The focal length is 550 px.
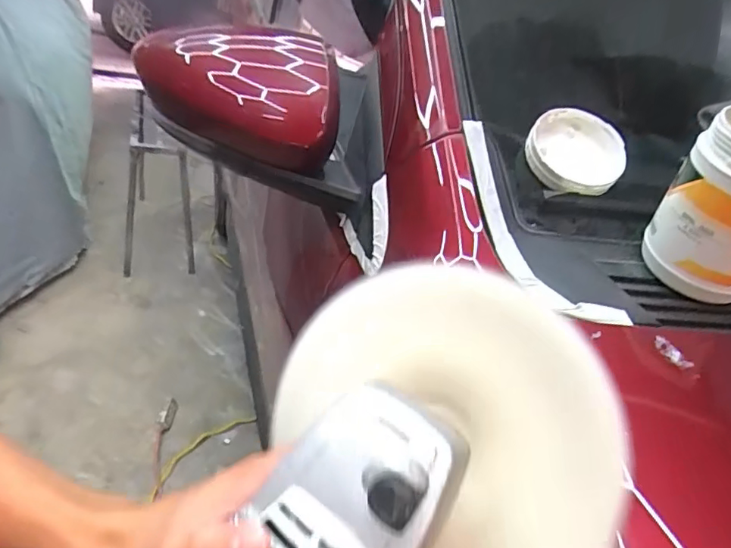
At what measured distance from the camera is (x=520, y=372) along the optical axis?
341 millimetres

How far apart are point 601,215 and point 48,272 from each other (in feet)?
6.386

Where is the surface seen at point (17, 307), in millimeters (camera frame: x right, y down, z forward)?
(-1093, 106, 1799)

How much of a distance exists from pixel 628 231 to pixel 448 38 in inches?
43.49

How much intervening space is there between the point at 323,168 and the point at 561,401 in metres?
0.386

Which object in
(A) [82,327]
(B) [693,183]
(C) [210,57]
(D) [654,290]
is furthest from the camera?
(A) [82,327]

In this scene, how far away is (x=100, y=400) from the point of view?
1.665 m

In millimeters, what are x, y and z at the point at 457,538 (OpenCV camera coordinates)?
(55, 156, 319)

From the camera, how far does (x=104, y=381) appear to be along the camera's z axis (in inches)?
67.59

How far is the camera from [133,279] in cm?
210.0

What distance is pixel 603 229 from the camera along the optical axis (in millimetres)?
517

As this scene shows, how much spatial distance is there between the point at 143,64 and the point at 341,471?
57.4 cm

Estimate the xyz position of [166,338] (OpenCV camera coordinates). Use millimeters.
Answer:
(-666, 218, 1888)

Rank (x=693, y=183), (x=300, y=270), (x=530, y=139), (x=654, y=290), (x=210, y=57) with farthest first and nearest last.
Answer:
1. (x=300, y=270)
2. (x=210, y=57)
3. (x=530, y=139)
4. (x=654, y=290)
5. (x=693, y=183)

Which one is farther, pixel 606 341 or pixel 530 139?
pixel 530 139

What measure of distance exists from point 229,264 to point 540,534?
2039 millimetres

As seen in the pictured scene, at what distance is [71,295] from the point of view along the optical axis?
191.8 cm

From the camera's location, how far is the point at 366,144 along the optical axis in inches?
28.66

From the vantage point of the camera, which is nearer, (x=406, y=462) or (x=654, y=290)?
(x=406, y=462)

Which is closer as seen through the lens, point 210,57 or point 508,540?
point 508,540

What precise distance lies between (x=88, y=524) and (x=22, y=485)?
46 millimetres

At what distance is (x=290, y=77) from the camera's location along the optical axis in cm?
62.4

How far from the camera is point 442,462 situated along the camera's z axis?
25.8 centimetres
